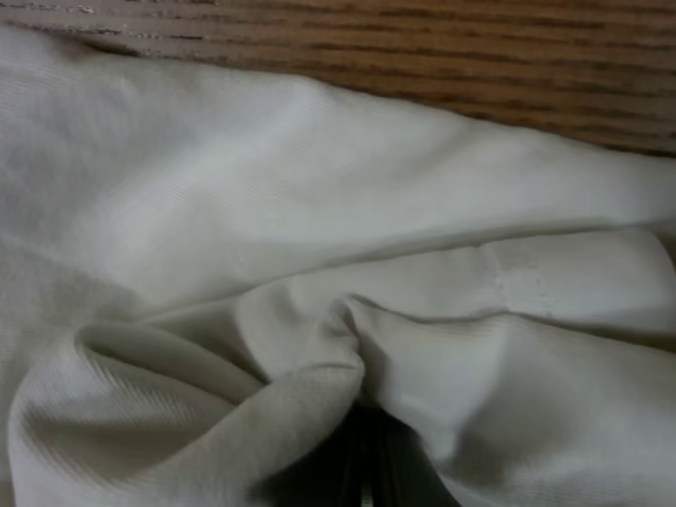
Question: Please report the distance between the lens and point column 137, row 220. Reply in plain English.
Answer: The z-distance from the camera to point column 137, row 220 is 0.10 m.

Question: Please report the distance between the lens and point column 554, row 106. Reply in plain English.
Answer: The z-distance from the camera to point column 554, row 106 is 0.08 m.

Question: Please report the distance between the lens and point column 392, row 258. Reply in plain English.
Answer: The z-distance from the camera to point column 392, row 258 is 0.09 m.

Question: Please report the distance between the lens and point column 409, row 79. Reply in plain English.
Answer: The z-distance from the camera to point column 409, row 79 is 0.08 m.

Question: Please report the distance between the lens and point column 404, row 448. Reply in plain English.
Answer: The z-distance from the camera to point column 404, row 448 is 0.07 m.

